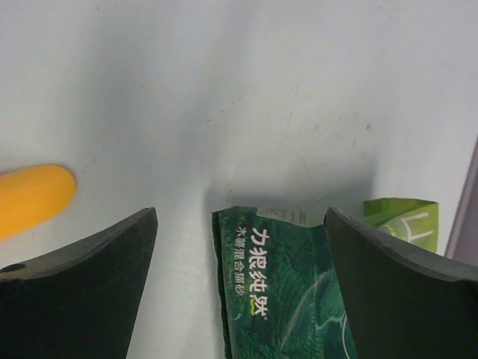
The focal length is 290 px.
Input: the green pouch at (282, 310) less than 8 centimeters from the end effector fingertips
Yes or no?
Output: No.
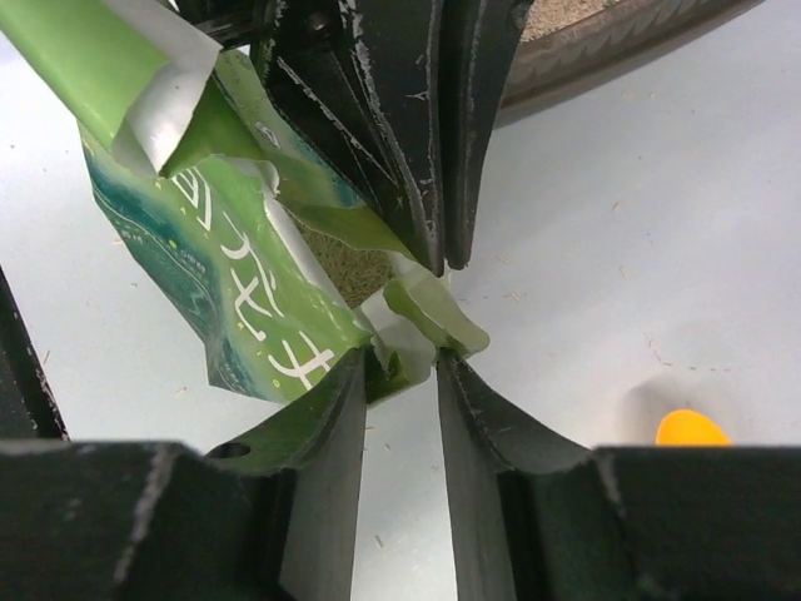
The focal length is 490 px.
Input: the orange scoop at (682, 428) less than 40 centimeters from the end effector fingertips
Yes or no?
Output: Yes.
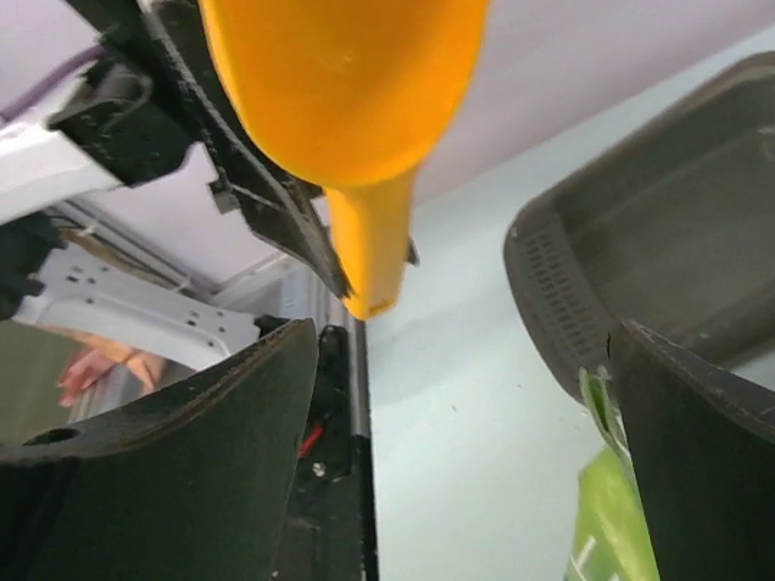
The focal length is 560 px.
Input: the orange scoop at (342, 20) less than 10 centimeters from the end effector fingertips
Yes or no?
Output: Yes.
